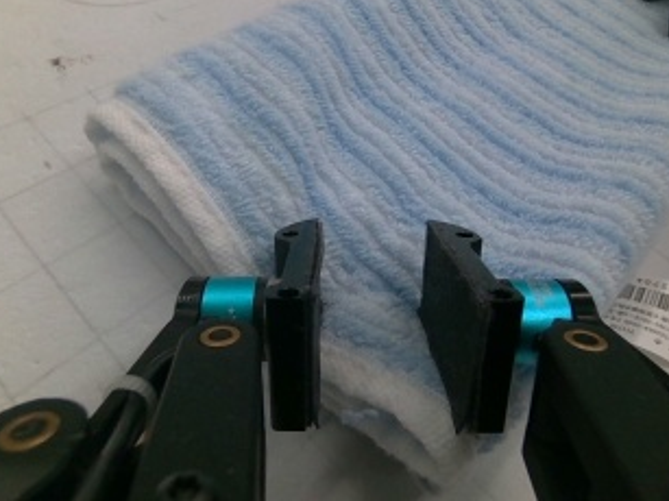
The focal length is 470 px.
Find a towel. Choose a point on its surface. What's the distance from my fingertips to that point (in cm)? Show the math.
Where the fingertips would meet: pixel (367, 270), depth ≈ 11.4 cm
Towel: pixel (495, 105), depth ≈ 16.1 cm
Ahead = object depth − fingertip depth = 16.1 − 11.4 = 4.7 cm
Right of the fingertips ≈ 4.8 cm
Down from the fingertips ≈ -5.3 cm
Distance = √(ahead² + right² + down²) = √(4.7² + 4.8² + (-5.3)²) = 8.6 cm
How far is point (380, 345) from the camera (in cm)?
9.4
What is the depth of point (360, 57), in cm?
15.2
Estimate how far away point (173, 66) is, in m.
0.119
